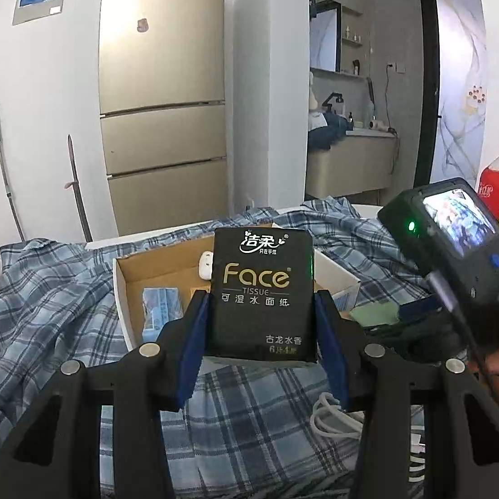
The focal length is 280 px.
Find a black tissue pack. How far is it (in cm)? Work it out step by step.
Location: (263, 269)
Endpoints: (211, 291), (312, 297)
Size in the image = √((312 - 211)² + (297 - 291)²) = 101 px
True size ≈ 4.3 cm
Distance from the camera = focal length × true size / size in the image = 280 × 4.3 / 101 = 11.9 cm
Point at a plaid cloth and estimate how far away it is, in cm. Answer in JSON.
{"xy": [243, 443], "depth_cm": 15.9}
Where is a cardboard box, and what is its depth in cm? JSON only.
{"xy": [172, 265], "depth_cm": 36.0}
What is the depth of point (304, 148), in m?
1.45
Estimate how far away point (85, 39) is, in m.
1.02
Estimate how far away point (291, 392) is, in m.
0.20
